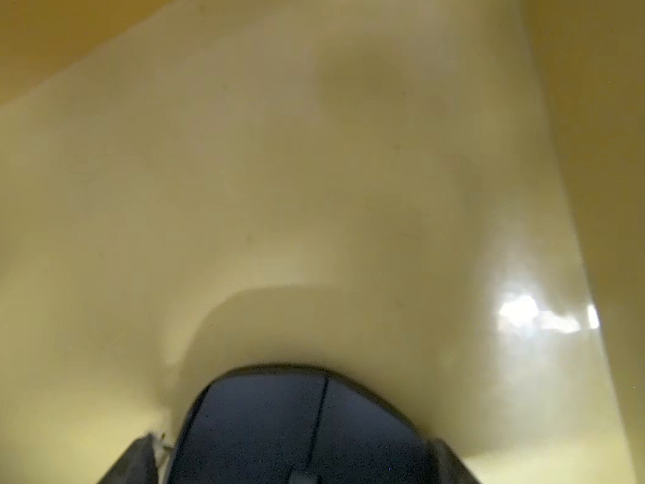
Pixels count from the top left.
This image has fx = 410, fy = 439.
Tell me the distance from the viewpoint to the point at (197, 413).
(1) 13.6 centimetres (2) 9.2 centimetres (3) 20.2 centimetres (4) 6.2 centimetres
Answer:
2
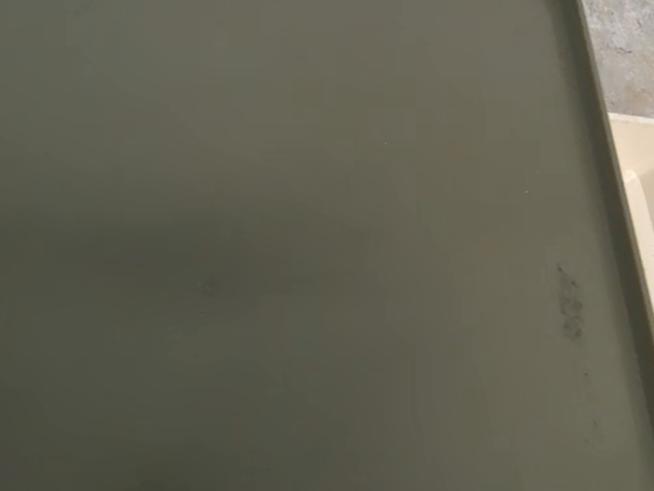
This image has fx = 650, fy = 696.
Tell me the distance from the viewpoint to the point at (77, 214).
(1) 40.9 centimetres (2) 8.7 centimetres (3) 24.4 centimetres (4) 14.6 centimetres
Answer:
4
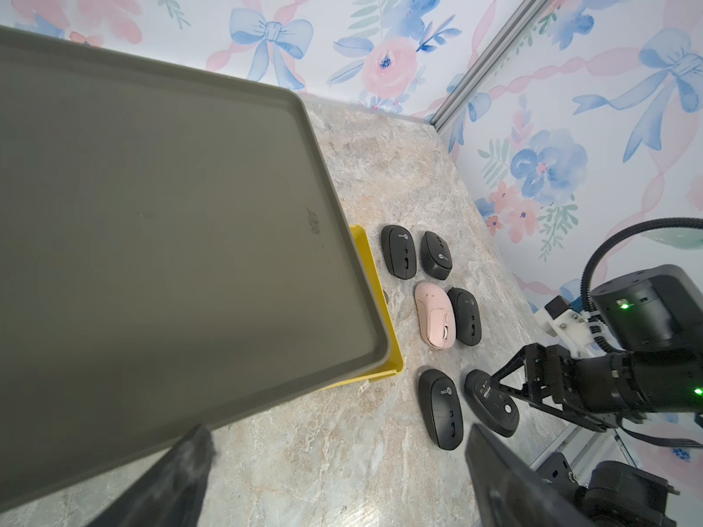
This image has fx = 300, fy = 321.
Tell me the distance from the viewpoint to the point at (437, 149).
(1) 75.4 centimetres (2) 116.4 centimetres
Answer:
1
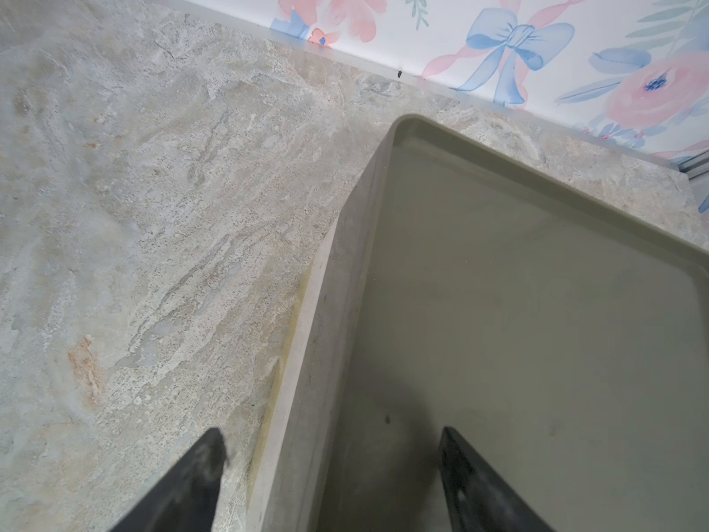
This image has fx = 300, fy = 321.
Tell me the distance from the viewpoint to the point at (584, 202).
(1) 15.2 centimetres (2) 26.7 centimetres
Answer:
1
